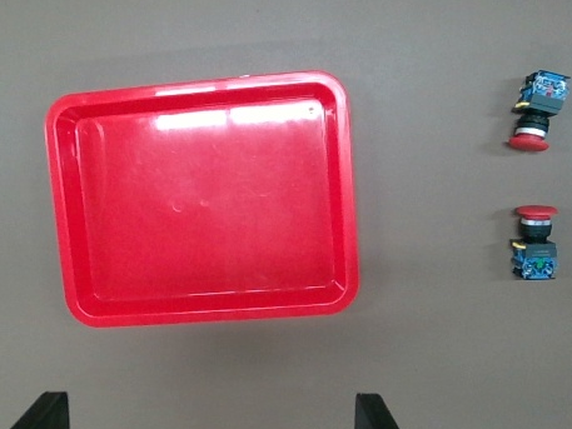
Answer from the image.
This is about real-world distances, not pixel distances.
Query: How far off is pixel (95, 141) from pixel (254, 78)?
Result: 197 mm
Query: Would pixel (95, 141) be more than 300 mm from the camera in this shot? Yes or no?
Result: Yes
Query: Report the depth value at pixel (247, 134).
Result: 544 mm
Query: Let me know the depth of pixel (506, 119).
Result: 550 mm
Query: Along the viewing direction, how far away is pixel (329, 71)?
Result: 541 mm
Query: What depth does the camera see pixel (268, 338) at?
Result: 568 mm
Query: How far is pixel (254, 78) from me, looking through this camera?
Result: 514 mm
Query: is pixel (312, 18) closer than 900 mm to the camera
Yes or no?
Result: Yes
